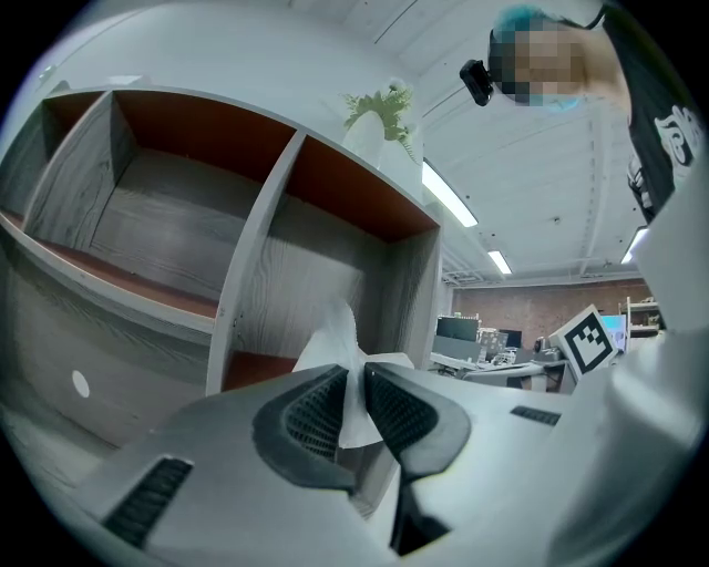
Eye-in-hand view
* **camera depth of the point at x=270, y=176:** 4.9in
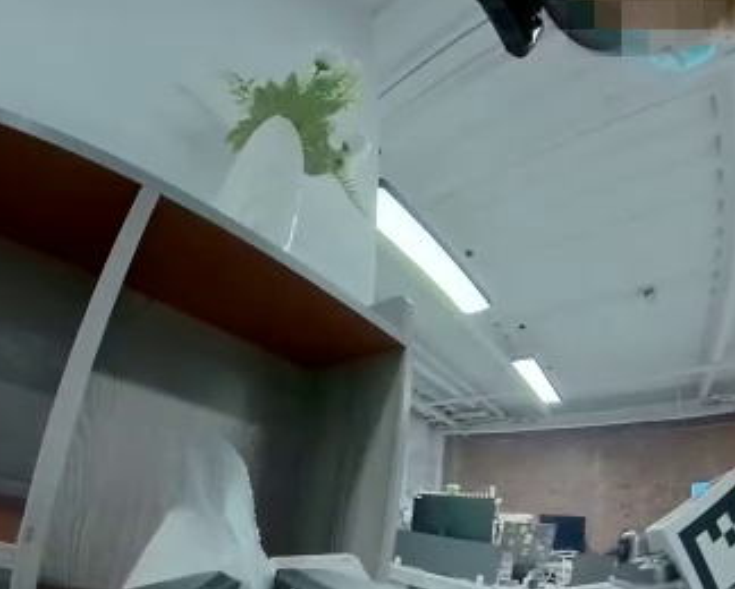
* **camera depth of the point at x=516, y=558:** 67.9in
